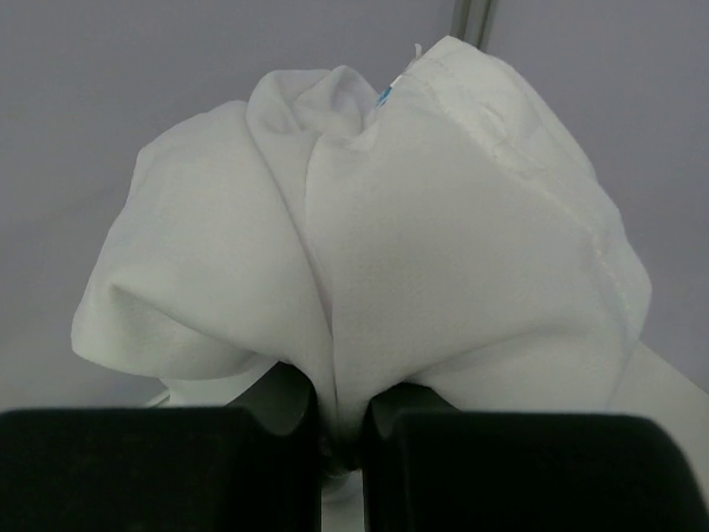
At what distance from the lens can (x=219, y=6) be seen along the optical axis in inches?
11.87

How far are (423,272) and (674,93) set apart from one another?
0.41 meters

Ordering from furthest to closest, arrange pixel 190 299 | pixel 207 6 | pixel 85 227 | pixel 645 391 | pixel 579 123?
pixel 645 391 > pixel 579 123 > pixel 85 227 > pixel 207 6 > pixel 190 299

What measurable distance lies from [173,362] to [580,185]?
0.10m

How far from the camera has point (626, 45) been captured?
1.265 ft

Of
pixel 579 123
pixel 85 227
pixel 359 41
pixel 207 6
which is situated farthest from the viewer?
pixel 579 123

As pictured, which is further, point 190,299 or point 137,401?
point 137,401

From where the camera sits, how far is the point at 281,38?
13.73 inches

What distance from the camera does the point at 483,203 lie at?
98mm

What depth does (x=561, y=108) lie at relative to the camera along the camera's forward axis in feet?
1.53

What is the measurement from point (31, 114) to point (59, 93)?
20 millimetres

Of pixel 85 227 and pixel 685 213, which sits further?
pixel 685 213

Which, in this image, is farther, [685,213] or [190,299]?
[685,213]

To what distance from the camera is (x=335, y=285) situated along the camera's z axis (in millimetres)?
93

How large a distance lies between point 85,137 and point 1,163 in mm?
50

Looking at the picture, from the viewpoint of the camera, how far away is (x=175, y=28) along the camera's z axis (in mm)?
293

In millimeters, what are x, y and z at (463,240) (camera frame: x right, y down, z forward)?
(23, -5, 96)

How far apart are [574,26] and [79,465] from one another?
1.614 feet

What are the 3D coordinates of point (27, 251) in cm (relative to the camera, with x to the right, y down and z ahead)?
(-23.6, -1.1, 32.8)

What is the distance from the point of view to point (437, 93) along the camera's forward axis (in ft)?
0.36

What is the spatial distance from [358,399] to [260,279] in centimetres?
3.0

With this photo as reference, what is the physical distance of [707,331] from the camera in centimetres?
48.0

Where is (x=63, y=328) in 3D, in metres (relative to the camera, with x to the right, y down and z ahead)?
(-0.255, 0.054, 0.397)
